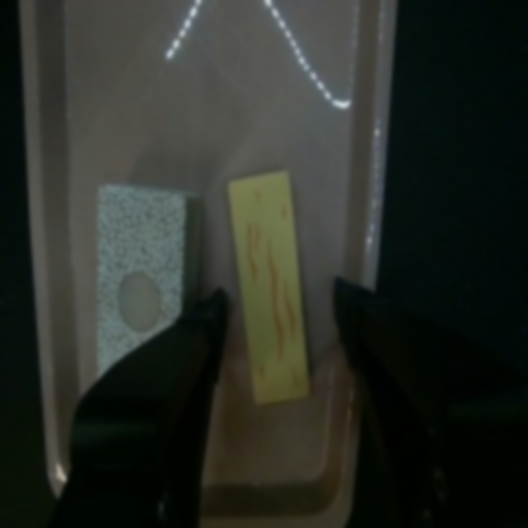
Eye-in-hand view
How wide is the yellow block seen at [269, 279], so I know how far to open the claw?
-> 1.0 in
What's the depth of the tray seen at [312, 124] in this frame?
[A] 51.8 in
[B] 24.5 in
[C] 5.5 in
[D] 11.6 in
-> C
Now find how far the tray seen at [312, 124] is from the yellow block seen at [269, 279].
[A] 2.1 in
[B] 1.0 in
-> A
